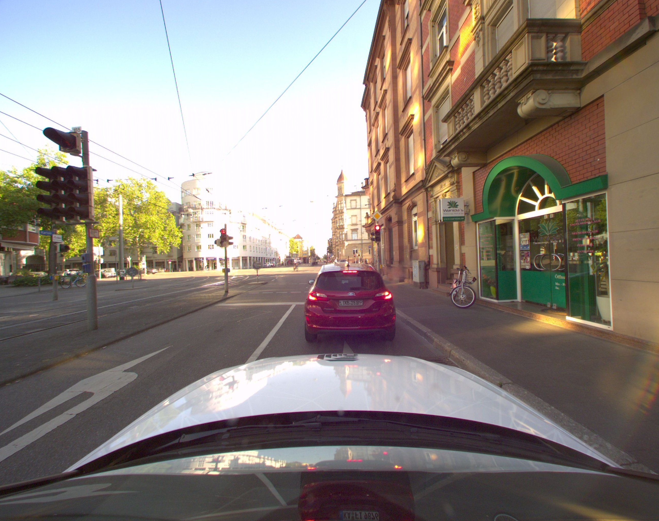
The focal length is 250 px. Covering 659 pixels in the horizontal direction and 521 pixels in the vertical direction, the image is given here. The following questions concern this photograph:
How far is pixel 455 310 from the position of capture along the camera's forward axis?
656cm

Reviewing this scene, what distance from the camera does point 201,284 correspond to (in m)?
18.1

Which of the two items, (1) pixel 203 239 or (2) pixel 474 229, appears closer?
(2) pixel 474 229

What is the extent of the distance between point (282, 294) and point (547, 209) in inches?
379

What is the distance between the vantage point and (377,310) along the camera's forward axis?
426 centimetres

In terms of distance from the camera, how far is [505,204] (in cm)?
649

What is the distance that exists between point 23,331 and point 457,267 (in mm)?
11301

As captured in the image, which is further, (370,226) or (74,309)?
(370,226)

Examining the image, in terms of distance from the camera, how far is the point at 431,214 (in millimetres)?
10480

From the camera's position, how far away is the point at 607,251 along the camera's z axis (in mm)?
3863

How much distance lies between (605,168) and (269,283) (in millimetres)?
16203

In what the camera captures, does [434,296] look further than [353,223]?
No

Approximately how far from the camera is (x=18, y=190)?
22.3 m

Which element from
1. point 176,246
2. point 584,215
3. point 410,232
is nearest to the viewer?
point 584,215

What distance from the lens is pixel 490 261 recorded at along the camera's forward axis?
727 centimetres

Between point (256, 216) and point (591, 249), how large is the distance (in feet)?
258

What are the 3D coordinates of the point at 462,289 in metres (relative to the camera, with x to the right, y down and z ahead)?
(3.79, 0.82, 7.02)

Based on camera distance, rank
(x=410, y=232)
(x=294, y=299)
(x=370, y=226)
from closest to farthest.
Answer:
1. (x=294, y=299)
2. (x=410, y=232)
3. (x=370, y=226)

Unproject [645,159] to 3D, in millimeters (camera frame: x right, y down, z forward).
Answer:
(4393, -1382, 3365)

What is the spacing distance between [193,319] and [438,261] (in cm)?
888

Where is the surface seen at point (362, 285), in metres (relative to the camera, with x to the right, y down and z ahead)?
(0.57, 0.44, 4.30)

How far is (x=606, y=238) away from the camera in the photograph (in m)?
3.87

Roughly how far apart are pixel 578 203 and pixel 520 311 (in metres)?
2.48
